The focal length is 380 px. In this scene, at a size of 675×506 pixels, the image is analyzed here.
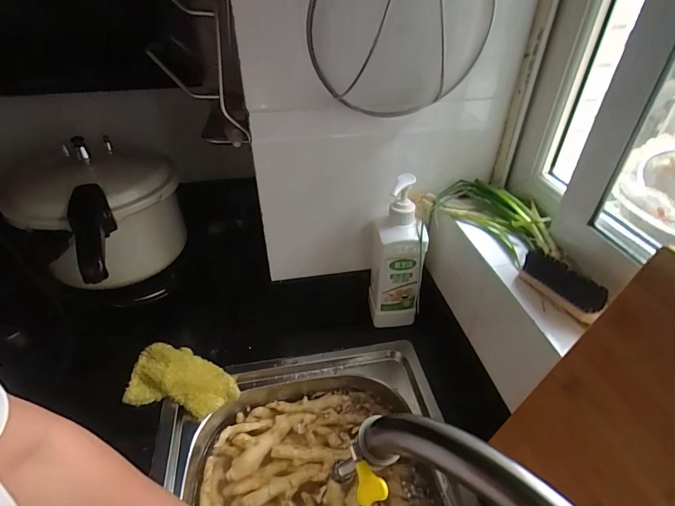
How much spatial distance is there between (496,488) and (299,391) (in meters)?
0.518

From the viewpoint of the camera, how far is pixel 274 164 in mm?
556

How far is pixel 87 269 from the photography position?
0.465 meters

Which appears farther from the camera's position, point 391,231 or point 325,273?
point 325,273

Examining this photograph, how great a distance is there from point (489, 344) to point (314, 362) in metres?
0.301

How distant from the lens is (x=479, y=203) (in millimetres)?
601

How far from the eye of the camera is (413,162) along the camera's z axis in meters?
0.590

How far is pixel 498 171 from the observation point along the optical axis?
2.010 feet

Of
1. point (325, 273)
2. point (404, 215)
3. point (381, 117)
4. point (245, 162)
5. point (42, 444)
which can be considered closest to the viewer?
point (42, 444)

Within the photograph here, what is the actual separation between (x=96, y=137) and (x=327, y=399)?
0.868 meters

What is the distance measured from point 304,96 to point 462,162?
27.5cm

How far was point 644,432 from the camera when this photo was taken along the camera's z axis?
28.6 cm

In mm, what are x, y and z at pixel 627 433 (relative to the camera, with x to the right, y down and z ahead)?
(228, 142, 296)

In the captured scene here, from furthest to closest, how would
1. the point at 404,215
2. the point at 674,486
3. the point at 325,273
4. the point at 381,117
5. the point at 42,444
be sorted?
the point at 325,273 > the point at 404,215 > the point at 381,117 > the point at 42,444 > the point at 674,486

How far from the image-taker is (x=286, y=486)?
1.809 feet

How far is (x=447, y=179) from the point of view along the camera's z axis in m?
0.616

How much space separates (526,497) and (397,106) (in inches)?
18.90

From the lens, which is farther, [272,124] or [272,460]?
[272,460]

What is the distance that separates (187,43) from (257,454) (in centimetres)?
70.1

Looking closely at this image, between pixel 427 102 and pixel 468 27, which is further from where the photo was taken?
pixel 427 102

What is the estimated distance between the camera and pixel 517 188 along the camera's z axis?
23.55 inches

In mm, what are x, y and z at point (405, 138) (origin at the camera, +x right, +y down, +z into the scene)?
(102, -171, 561)

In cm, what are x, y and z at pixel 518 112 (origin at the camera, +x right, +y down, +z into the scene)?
(27.3, -21.3, 56.8)
